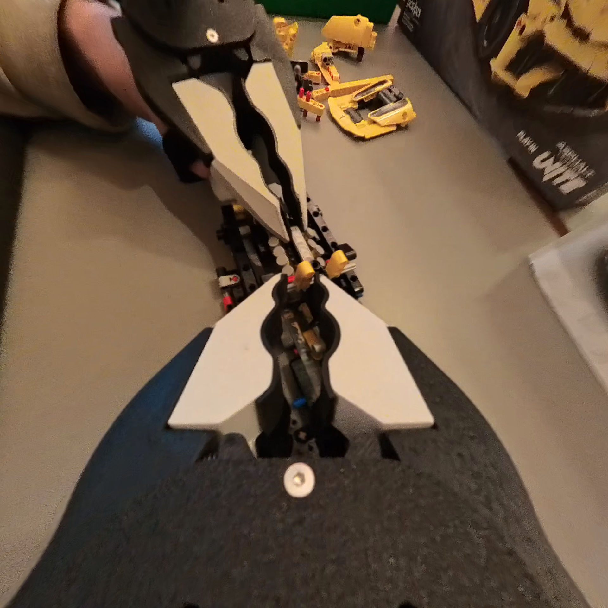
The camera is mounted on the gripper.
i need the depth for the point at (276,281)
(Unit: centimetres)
12.4 cm.
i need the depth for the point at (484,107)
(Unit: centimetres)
32.6 cm.
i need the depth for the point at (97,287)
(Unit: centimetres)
18.4 cm.
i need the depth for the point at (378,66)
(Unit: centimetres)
35.4 cm.
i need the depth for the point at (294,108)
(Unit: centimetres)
16.5 cm.
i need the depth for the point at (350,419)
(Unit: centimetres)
6.8 cm.
